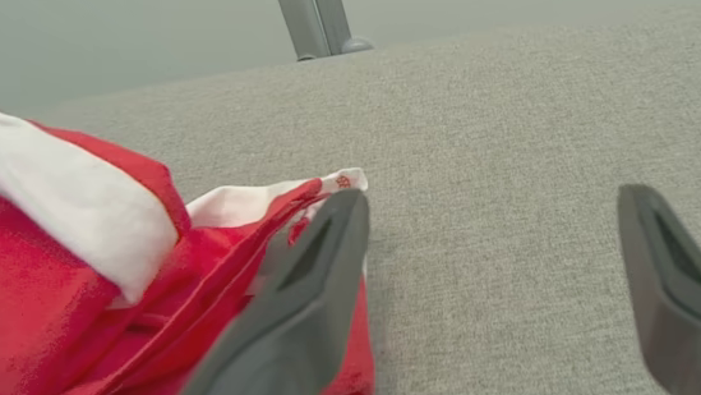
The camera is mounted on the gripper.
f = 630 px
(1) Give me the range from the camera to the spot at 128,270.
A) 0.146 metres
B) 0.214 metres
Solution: B) 0.214 metres
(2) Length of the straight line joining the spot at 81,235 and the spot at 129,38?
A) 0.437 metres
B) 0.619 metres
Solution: B) 0.619 metres
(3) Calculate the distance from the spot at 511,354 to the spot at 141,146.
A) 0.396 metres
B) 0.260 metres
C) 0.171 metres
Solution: B) 0.260 metres
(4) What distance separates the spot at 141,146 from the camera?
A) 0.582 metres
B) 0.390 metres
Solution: B) 0.390 metres
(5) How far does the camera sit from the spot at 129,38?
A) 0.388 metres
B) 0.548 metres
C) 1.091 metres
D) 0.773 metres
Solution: D) 0.773 metres
